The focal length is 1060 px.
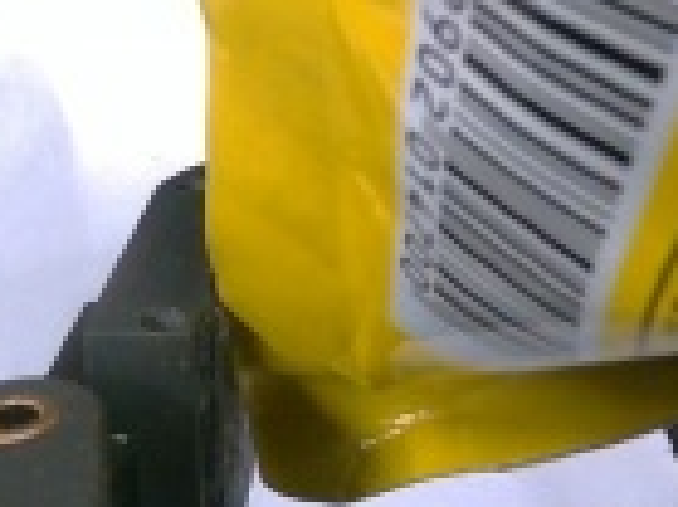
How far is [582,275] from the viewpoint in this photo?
6.1cm

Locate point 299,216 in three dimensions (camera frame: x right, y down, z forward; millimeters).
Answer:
(-3, -3, 75)

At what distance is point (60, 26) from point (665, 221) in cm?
28.4

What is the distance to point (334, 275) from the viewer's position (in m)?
0.077

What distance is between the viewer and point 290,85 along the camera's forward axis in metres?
0.069

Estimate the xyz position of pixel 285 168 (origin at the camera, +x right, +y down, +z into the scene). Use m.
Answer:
(-0.004, -0.006, 0.074)

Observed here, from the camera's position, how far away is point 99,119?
28.7cm

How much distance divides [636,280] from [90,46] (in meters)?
0.269

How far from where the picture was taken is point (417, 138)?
6.2 centimetres

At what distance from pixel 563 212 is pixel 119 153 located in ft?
0.758

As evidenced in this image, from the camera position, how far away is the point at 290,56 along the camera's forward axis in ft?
0.222

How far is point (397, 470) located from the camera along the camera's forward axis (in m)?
0.087

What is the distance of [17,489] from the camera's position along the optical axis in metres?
0.065

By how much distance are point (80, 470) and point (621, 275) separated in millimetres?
35

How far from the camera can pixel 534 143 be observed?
5.7 centimetres

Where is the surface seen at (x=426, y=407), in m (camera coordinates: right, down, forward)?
(0.007, 0.012, 0.084)
